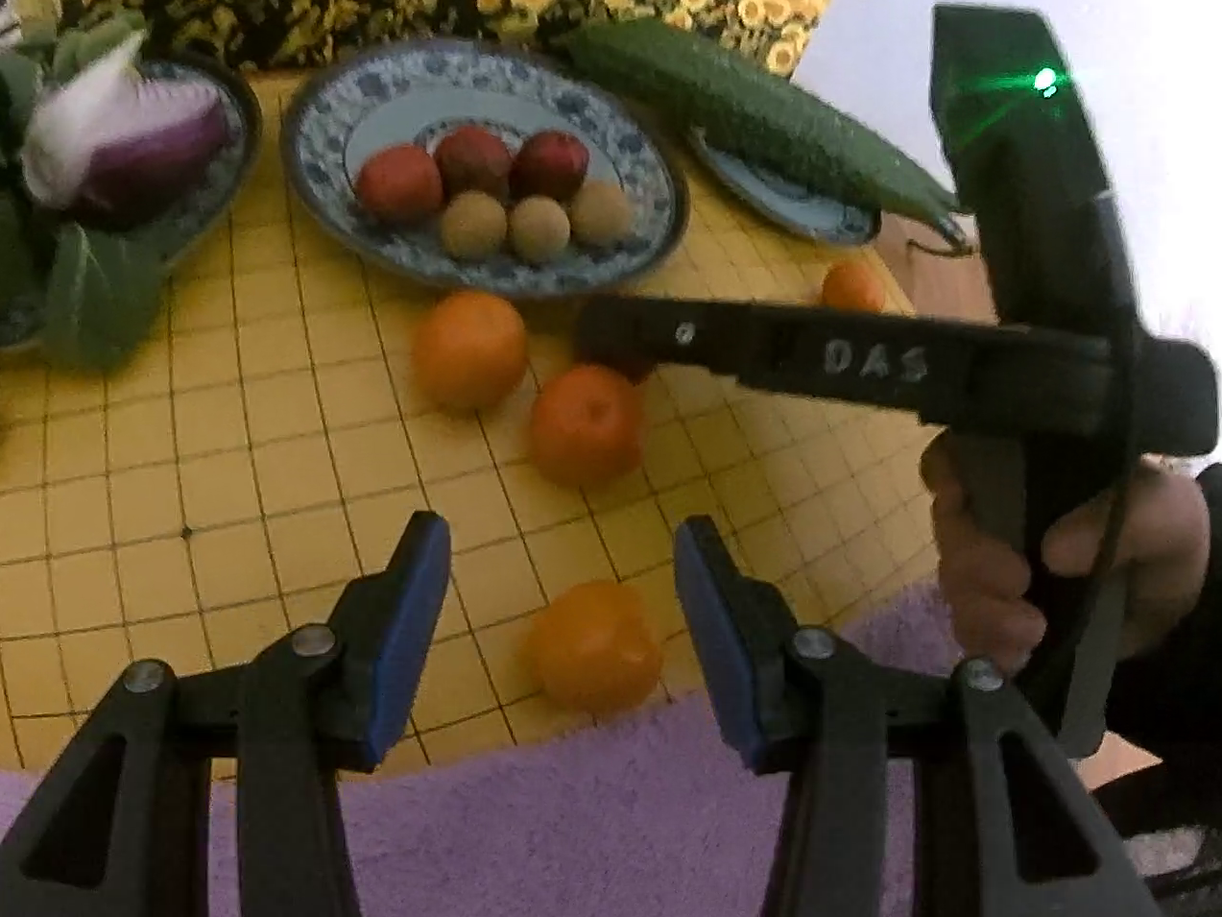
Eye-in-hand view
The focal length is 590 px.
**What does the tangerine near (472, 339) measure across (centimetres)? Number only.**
3.3

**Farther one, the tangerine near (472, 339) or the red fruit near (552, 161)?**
red fruit

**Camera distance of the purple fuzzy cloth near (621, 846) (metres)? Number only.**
0.118

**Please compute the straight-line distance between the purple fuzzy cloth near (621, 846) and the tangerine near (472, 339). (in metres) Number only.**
0.147

